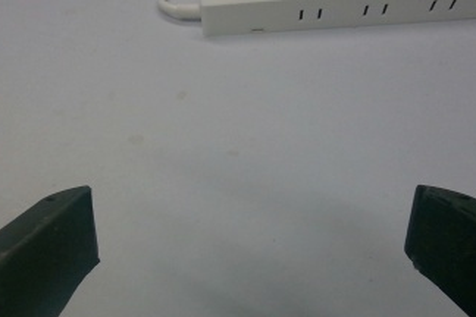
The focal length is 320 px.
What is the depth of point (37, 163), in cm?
18.6
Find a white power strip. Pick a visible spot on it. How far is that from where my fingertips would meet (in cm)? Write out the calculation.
Where the fingertips would meet: at (244, 200), depth ≈ 11.2 cm
White power strip: at (229, 16), depth ≈ 22.6 cm
Forward = object depth - fingertip depth = 22.6 - 11.2 = 11.4 cm
Right of the fingertips ≈ -0.1 cm
Down from the fingertips ≈ -12.2 cm
Total distance = sqrt(forward^2 + right^2 + down^2) = sqrt(11.4^2 + (-0.1)^2 + (-12.2)^2) = 16.7 cm
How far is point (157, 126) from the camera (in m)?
0.194
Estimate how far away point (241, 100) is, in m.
0.199
